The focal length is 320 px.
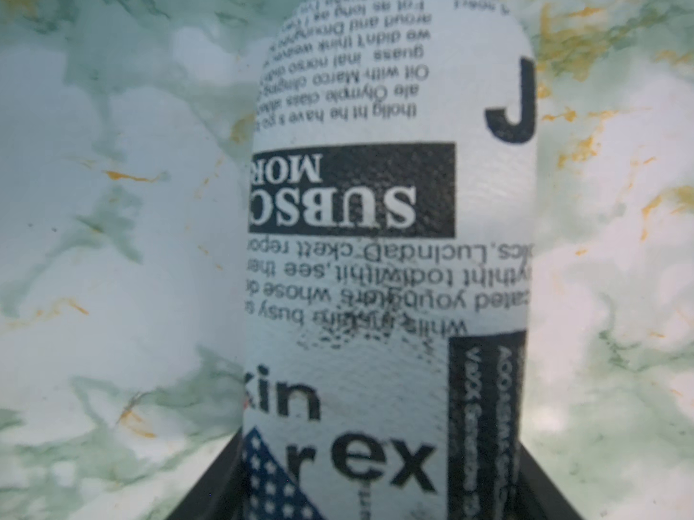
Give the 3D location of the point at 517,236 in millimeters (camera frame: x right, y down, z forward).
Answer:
(33, -4, 59)

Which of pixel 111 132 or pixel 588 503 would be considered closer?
pixel 111 132

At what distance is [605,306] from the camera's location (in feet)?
0.341

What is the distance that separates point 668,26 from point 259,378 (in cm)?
14.6

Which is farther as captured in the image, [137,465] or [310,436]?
[137,465]

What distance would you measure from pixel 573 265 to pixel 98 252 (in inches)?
5.83

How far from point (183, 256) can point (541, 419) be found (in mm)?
130

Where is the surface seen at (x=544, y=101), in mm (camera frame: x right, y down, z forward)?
(60, -45, 92)

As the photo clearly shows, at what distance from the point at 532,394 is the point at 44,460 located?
0.535ft

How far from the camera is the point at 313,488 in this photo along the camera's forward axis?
2.55 inches

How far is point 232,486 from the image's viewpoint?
69 millimetres

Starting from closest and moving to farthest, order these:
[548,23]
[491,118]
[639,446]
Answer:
1. [491,118]
2. [548,23]
3. [639,446]

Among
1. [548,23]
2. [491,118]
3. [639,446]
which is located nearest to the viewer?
[491,118]

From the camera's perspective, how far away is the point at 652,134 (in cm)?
9.4

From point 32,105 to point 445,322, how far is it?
123mm

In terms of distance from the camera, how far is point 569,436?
11.3cm

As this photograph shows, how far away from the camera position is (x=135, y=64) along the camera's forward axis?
9.2 cm

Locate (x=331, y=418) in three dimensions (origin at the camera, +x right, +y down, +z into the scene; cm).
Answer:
(-0.3, 2.8, 6.3)

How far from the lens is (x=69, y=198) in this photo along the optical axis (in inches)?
3.90

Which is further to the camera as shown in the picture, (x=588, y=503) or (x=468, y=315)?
(x=588, y=503)

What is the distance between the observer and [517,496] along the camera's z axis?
6.7 cm

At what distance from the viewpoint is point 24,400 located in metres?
0.111

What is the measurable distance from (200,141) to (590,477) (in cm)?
17.1
